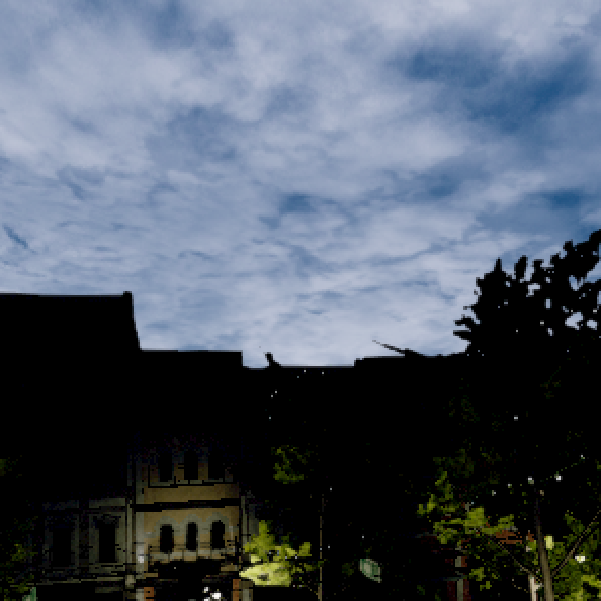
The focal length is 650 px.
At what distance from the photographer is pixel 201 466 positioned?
84.4 feet

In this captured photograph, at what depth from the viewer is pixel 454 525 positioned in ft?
29.6

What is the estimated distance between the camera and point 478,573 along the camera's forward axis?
2315cm

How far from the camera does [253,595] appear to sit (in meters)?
24.6

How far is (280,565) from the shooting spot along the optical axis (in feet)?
67.1

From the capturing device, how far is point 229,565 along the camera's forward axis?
24926mm

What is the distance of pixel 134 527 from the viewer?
24.4m
